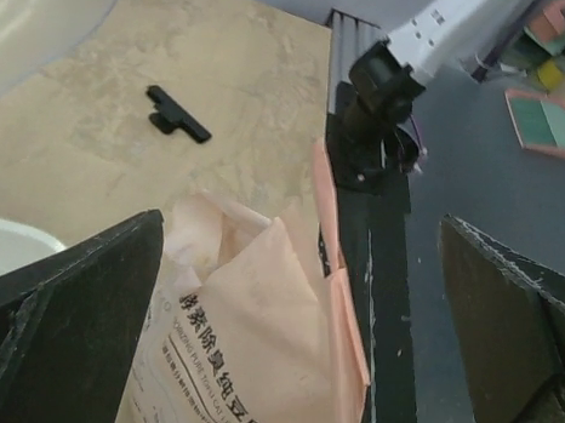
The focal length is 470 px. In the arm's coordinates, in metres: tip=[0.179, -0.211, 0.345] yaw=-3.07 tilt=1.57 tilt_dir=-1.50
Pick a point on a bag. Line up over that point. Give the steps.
Bag: pixel (251, 349)
Going straight down, the gripper lands at: (219, 358)
Gap right in the picture: about 0.012 m
Gap up in the picture: about -0.001 m
Picture right, in the arm's axes = (cos(yaw), sin(yaw)) = (cos(-3.07), sin(-3.07)) = (-0.997, -0.072)
Picture up, in the arm's axes = (-sin(yaw), cos(yaw)) = (0.072, -0.997)
Move = gap right * picture right + gap up * picture up = 0.012 * (-0.997, -0.072) + (-0.001) * (0.072, -0.997) = (-0.012, 0.000) m
Goal = tip + move = (0.179, -0.211) + (-0.012, 0.000) = (0.167, -0.211) m
Distance to move = sqrt((-0.012)^2 + 0.000^2) = 0.012 m
Lined up before the move (within 0.02 m)? 0.012 < 0.02, so yes
